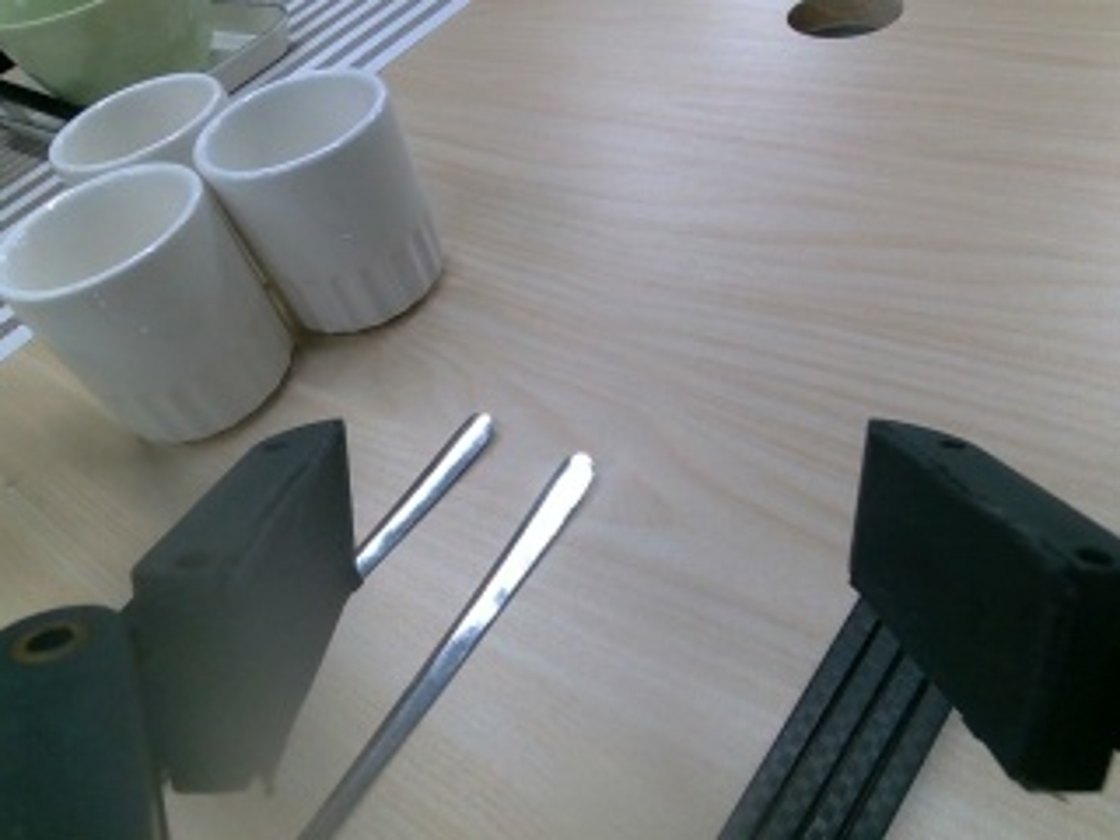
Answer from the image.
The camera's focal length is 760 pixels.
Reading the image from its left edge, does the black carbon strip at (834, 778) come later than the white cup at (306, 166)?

yes

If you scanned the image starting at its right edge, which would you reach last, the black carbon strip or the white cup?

the white cup

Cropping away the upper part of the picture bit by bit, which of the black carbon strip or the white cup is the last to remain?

the black carbon strip

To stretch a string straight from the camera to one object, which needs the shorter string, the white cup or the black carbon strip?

the black carbon strip

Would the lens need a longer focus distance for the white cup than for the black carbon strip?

yes

